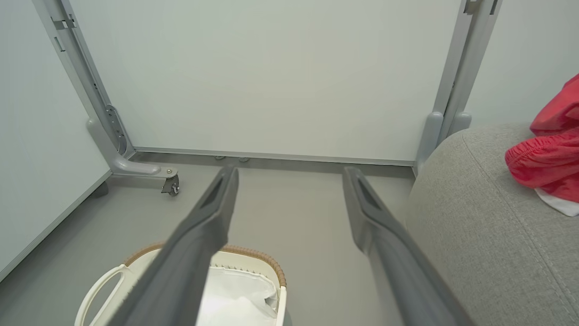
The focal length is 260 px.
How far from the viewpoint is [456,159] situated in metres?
0.401

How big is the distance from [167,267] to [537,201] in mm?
368

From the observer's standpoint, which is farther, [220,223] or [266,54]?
[266,54]

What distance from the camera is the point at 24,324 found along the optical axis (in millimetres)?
518

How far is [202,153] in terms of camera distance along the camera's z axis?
88.0 centimetres

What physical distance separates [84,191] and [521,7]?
1146mm

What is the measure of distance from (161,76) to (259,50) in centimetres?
30.6

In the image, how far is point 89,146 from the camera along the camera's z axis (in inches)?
28.17

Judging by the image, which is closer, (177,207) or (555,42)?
(555,42)

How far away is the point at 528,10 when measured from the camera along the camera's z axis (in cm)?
52.7

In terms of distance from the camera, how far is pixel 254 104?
0.743 m

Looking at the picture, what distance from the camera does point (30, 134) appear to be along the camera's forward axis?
556 millimetres

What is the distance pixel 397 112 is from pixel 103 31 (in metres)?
0.824

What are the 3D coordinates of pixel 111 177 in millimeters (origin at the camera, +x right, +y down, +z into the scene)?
(-630, 54, 905)

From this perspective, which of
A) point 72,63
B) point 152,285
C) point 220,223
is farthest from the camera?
point 72,63

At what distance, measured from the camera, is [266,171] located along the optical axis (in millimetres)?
885

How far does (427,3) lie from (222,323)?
752 millimetres

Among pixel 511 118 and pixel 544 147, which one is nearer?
pixel 544 147

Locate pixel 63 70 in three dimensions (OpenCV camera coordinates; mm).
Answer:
(-568, -232, 616)

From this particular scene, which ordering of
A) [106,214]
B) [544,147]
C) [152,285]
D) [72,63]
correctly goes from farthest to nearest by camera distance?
[106,214], [72,63], [544,147], [152,285]

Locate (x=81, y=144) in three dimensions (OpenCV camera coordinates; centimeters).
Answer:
(-56.9, -5.0, 68.9)

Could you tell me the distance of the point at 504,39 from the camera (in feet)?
1.855

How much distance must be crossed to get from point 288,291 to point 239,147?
1.492 ft
